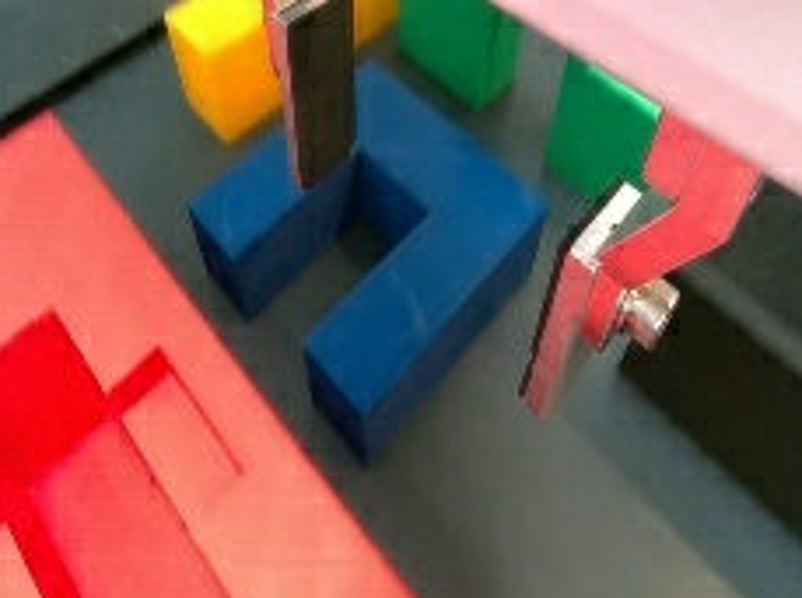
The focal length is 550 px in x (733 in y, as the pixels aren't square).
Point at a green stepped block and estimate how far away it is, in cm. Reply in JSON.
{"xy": [450, 33], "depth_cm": 27.1}
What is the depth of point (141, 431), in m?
0.154
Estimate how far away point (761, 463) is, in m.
0.184
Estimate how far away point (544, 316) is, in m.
0.111
